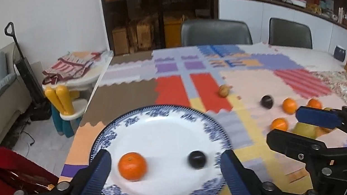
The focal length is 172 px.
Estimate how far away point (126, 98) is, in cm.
39.7
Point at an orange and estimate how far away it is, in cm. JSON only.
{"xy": [132, 166], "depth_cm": 20.5}
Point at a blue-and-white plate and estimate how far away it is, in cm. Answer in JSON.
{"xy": [164, 132], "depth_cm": 29.2}
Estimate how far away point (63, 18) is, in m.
1.26
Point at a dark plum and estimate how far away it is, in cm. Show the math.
Position in the image: (197, 159)
Edge pixels: (187, 159), (207, 159)
Span in the image = 207 - 187 = 20 px
Actual span ≈ 2.7 cm
Depth = focal length * actual span / span in the image = 172 * 2.7 / 20 = 23.2 cm
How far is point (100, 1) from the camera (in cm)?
99.7
